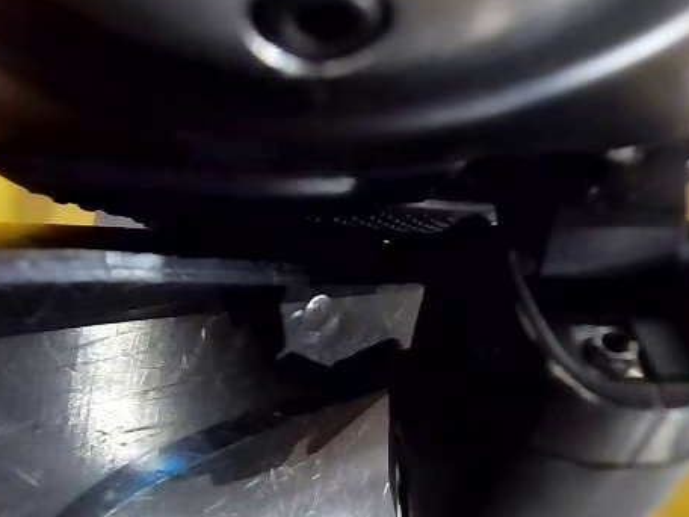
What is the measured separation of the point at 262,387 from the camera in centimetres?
8.6

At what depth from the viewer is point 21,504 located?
0.065 metres

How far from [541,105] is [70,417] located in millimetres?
77

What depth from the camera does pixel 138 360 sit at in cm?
7.1

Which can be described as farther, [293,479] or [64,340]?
[293,479]

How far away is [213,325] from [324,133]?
0.135ft

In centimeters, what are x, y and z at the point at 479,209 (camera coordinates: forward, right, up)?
(6.7, 1.9, 0.7)

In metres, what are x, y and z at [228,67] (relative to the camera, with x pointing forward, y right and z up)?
(0.046, -0.011, 0.018)

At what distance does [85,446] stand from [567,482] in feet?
0.238

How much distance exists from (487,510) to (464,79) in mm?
57

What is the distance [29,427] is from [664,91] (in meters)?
0.091

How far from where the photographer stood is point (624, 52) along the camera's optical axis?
1.79 inches

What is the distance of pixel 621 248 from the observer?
0.056 m

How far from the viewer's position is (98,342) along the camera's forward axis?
6.7 cm

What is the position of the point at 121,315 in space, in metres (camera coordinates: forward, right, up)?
(0.068, -0.035, -0.009)

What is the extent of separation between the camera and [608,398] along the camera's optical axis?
4.9 centimetres

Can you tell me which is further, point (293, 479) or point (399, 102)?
point (293, 479)

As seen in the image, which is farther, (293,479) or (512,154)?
(293,479)

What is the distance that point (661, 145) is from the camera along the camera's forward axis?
0.054 meters

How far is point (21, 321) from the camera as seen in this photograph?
6.1cm
